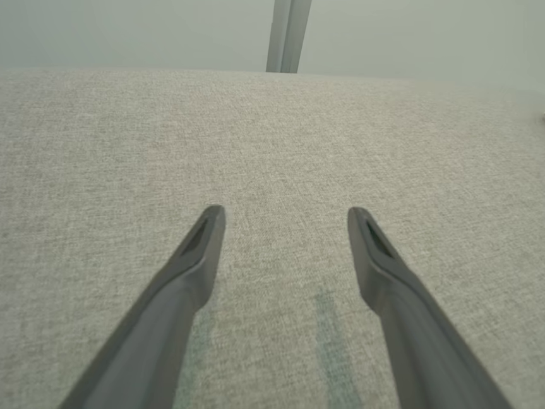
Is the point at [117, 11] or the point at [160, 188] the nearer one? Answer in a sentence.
For the point at [117, 11] versus the point at [160, 188], closer to the camera is the point at [160, 188].
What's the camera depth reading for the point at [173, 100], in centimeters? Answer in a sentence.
Looking through the camera, the point at [173, 100] is about 23 centimeters away.
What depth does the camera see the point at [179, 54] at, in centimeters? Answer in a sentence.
The z-distance from the camera to the point at [179, 54] is 55 centimeters.
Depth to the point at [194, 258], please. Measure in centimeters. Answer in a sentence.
Relative to the camera, the point at [194, 258] sits at a depth of 8 centimeters.
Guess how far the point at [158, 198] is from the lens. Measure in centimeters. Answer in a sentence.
In camera coordinates, the point at [158, 198] has a depth of 15 centimeters.
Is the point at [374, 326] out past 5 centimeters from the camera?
Yep.
